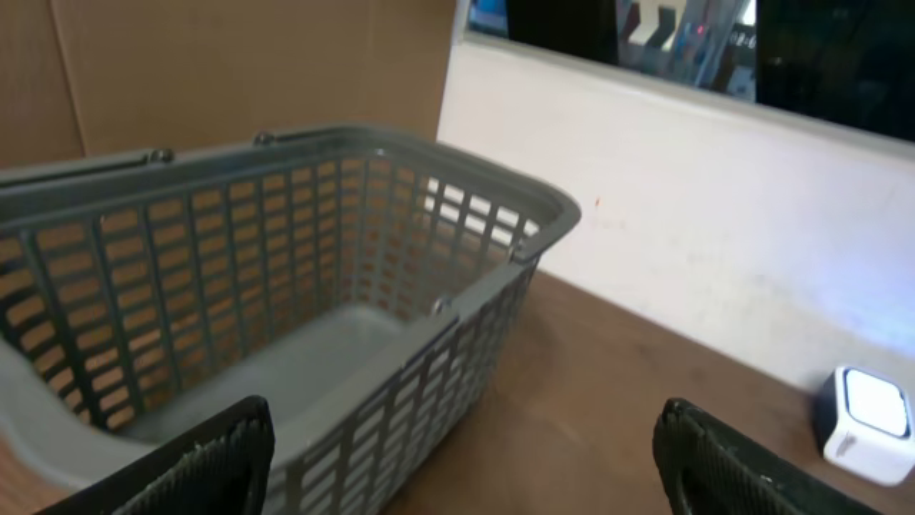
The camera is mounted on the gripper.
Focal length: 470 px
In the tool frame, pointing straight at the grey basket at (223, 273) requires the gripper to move down.
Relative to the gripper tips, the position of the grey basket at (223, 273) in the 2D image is higher.
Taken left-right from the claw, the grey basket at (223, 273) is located 232 mm left.
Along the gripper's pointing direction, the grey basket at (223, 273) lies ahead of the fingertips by 328 mm.
